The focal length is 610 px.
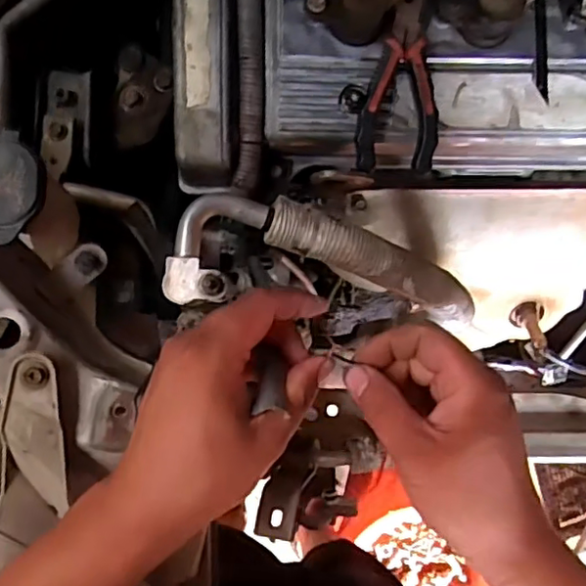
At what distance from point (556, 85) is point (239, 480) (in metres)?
0.337

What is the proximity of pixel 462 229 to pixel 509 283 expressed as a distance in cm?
10.7

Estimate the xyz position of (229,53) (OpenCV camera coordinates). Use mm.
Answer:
(-42, -159, 405)

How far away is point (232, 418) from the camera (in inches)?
12.31

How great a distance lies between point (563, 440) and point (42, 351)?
29.72 inches

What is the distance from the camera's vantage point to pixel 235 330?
1.041 feet

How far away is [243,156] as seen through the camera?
1.399ft

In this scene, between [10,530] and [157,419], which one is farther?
[10,530]

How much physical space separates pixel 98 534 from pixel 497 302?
0.464 m

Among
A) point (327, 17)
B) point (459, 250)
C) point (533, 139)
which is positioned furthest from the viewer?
point (459, 250)

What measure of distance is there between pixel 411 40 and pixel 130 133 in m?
0.250

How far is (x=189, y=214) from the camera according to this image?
0.373m

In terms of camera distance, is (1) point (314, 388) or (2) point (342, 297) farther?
(2) point (342, 297)

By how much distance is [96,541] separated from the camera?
0.301m

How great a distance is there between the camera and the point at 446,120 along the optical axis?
43.2 cm

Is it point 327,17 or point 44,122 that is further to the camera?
point 44,122

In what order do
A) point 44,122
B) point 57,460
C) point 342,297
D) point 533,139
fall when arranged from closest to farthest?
point 57,460 < point 533,139 < point 44,122 < point 342,297

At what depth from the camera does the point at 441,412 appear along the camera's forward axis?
0.343m

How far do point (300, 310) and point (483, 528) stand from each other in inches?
5.99

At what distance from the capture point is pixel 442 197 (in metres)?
0.526

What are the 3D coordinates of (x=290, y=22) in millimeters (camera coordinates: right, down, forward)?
(-2, -182, 411)

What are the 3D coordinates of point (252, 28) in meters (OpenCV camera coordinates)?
(-0.027, -0.176, 0.407)

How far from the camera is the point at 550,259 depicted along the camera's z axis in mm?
576
